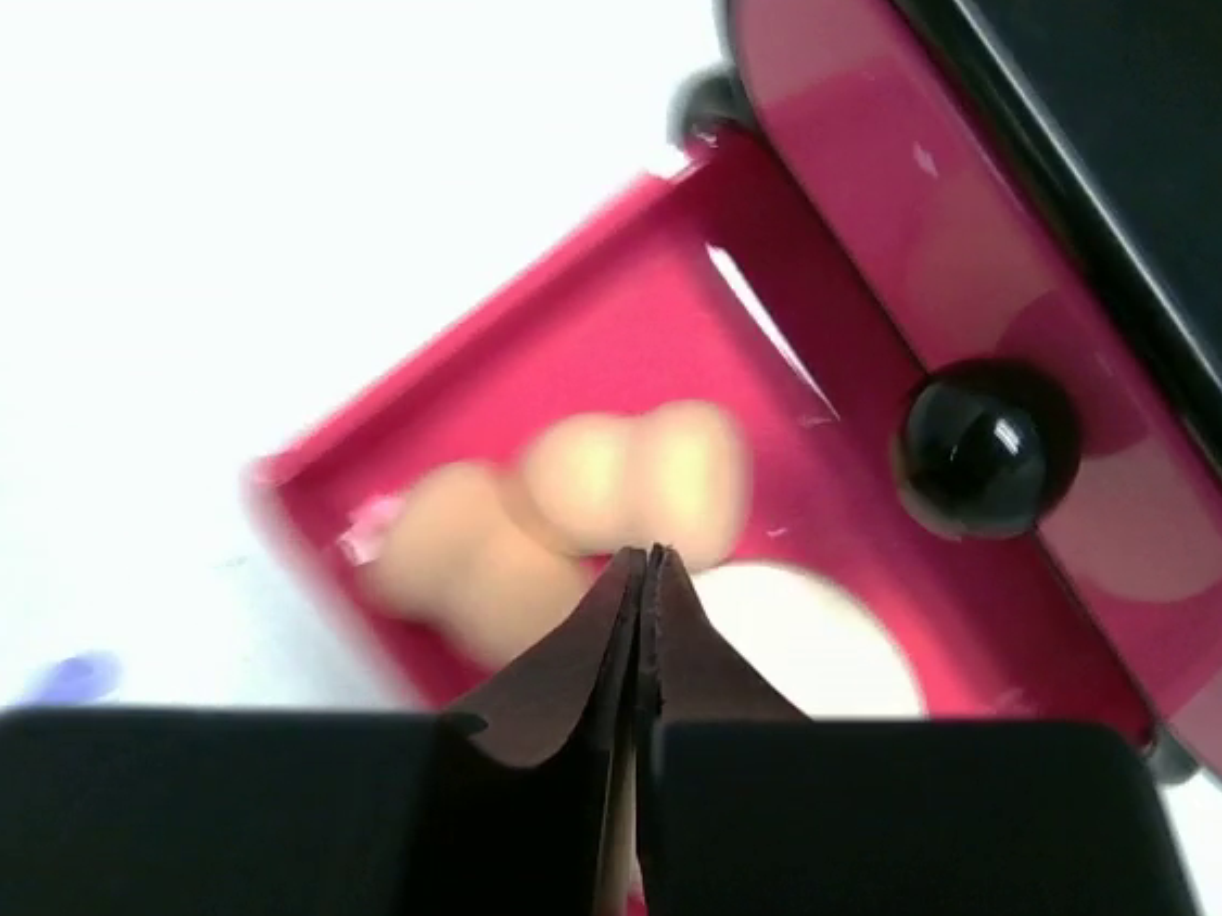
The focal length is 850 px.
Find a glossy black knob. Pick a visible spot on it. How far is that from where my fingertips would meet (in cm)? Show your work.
Where the fingertips would meet: pixel (648, 570), depth ≈ 14.9 cm
Glossy black knob: pixel (990, 430), depth ≈ 13.9 cm
Ahead = object depth - fingertip depth = 13.9 - 14.9 = -1.0 cm
Right of the fingertips ≈ 5.7 cm
Down from the fingertips ≈ -2.4 cm
Total distance = √(ahead² + right² + down²) = √((-1.0)² + 5.7² + (-2.4)²) = 6.3 cm
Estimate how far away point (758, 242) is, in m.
0.214
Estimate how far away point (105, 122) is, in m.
0.282
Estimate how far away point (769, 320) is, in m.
0.222
